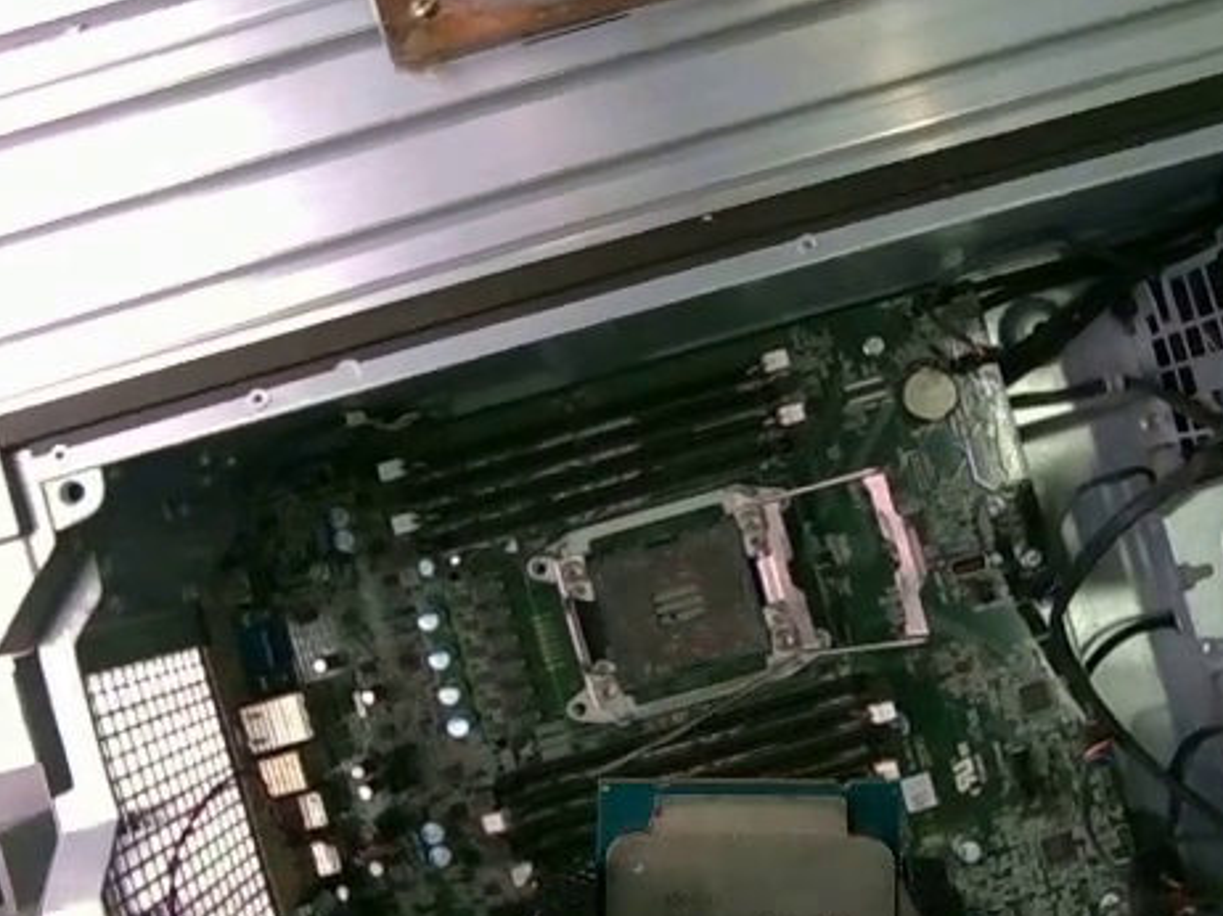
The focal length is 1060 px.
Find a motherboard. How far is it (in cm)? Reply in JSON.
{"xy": [734, 559], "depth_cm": 39.8}
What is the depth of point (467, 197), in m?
0.424
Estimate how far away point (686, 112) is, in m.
0.426
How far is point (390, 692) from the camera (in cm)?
39.8
